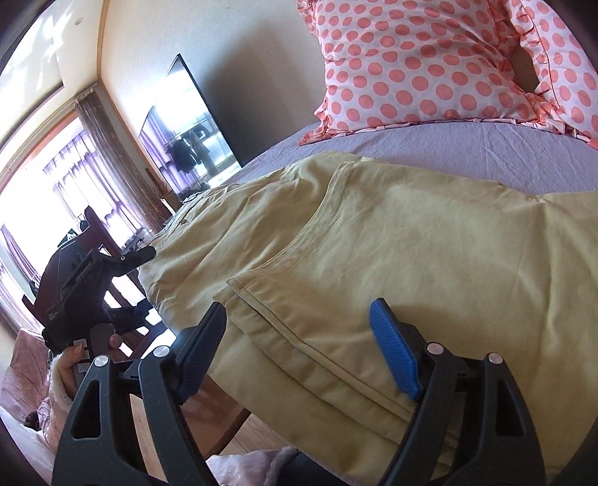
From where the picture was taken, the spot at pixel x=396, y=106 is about 314 mm away.
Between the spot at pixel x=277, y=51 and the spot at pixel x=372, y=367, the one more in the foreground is the spot at pixel x=372, y=367.
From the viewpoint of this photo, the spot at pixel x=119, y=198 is 2483 mm away.
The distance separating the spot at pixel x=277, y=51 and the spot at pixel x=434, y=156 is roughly 633 mm.
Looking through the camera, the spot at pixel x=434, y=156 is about 223 mm away.
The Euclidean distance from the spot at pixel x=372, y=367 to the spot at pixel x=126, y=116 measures 3458 mm.
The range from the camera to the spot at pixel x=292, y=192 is 259 mm.
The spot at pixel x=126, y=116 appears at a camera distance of 2023 mm.
